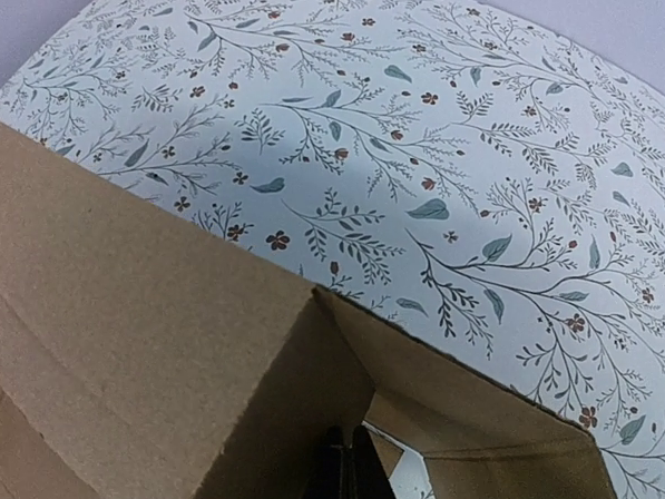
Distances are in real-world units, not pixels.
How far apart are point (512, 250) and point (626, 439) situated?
0.189 metres

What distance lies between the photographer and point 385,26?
387mm

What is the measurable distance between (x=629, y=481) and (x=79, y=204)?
38.1 cm

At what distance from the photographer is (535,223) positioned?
0.286m

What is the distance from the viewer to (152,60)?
385 millimetres

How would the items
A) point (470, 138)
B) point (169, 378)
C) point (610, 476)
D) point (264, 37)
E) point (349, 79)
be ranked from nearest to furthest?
point (169, 378) → point (610, 476) → point (470, 138) → point (349, 79) → point (264, 37)

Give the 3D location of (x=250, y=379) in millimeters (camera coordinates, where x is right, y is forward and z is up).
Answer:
(-15, 65, -23)

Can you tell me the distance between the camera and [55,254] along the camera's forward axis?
78 mm

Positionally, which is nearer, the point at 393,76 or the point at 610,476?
the point at 610,476

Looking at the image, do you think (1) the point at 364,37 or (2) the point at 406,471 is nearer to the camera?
(2) the point at 406,471

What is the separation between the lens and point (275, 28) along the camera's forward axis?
392 millimetres

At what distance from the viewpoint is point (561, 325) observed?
9.96 inches

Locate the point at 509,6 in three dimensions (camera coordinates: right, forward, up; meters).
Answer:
(0.237, 0.401, 0.329)

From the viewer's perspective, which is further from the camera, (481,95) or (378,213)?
(481,95)

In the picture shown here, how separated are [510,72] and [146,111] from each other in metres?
0.395

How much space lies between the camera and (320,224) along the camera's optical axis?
0.959 feet

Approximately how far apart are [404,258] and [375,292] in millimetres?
34

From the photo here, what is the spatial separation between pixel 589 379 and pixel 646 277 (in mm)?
117

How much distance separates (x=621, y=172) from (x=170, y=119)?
1.511 ft

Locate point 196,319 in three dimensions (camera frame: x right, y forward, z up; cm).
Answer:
(-2.7, 7.0, -1.4)

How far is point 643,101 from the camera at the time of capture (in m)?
0.346

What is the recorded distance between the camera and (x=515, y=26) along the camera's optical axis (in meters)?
0.392

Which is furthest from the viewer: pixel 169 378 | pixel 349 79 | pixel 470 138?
pixel 349 79
